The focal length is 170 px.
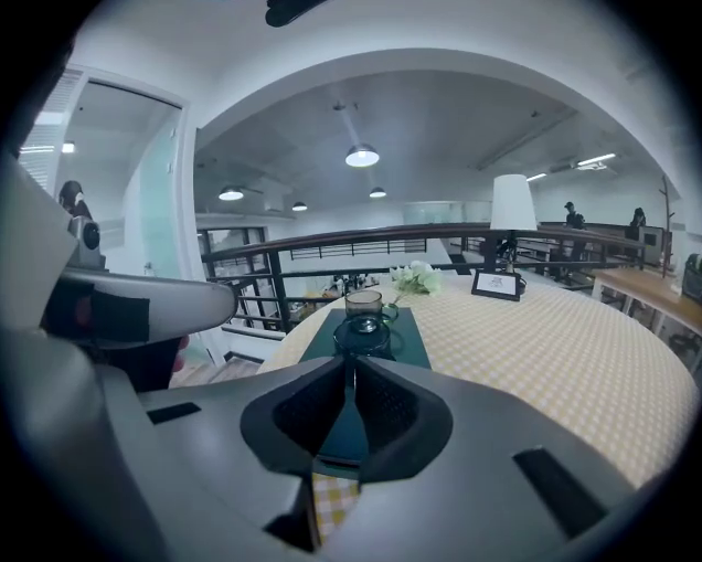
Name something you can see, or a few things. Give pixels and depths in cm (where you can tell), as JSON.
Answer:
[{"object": "saucer", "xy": [362, 336], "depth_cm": 21.1}, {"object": "white lamp", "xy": [508, 205]}, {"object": "small framed sign", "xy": [497, 286], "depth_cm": 40.4}, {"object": "cup", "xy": [364, 305], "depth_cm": 22.2}]

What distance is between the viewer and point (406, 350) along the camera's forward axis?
0.586 feet

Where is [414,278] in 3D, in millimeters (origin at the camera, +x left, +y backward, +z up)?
(-194, -485, 6)

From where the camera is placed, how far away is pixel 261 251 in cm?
100.6

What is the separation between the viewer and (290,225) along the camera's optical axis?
5396mm

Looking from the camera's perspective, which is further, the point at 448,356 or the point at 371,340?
the point at 448,356

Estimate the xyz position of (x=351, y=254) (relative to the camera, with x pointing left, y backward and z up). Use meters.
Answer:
(-0.018, -5.524, 0.900)

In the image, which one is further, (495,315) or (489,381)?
(495,315)

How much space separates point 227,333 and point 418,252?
17.224 ft

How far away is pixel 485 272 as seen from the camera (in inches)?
18.12

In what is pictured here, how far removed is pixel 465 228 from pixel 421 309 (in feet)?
1.983

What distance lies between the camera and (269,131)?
6.858 feet

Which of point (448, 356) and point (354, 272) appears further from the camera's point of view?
point (354, 272)

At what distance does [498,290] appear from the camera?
15.47 inches

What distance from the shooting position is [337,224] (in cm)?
519.5

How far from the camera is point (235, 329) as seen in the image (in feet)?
4.400

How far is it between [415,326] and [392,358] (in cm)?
7.5

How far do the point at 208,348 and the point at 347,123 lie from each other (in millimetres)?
3724
